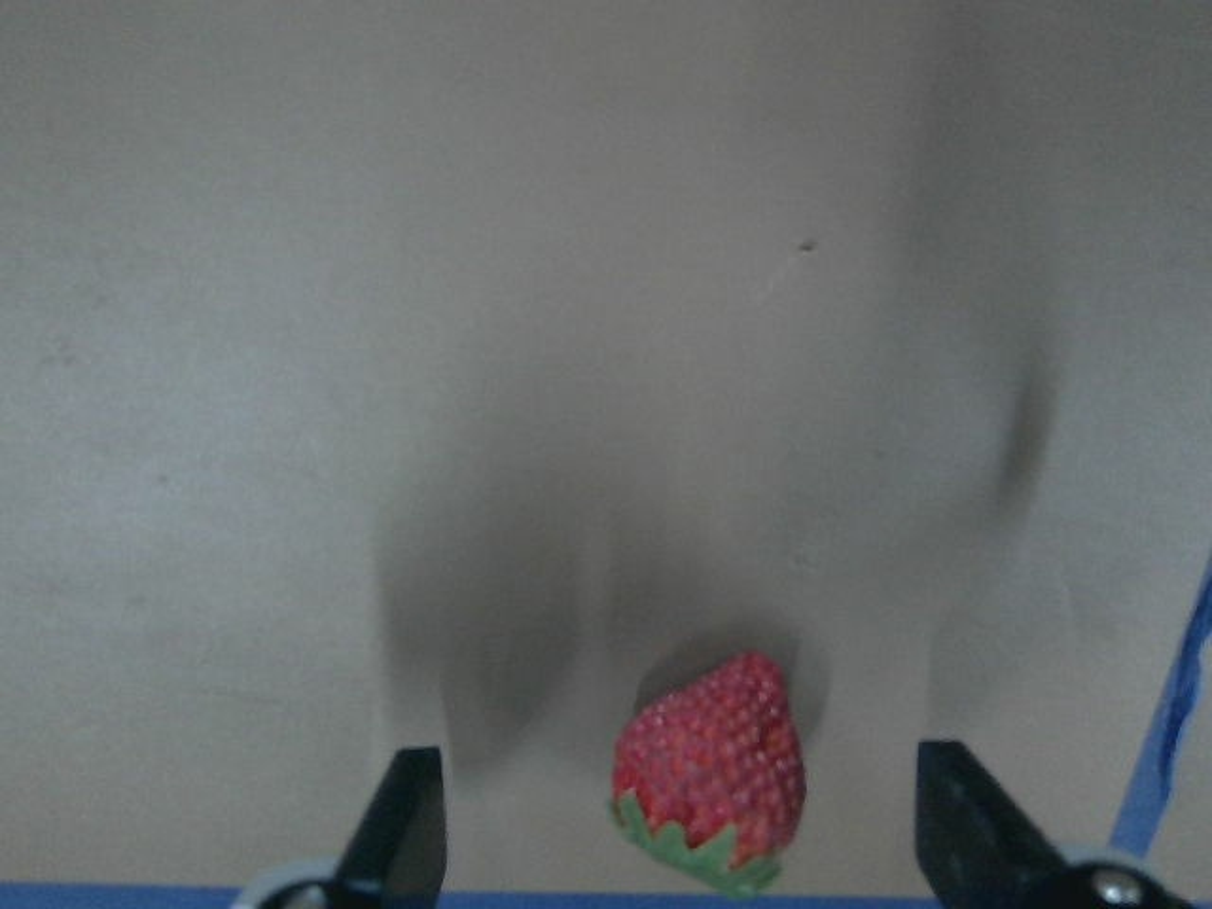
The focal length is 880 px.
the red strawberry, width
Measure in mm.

30mm

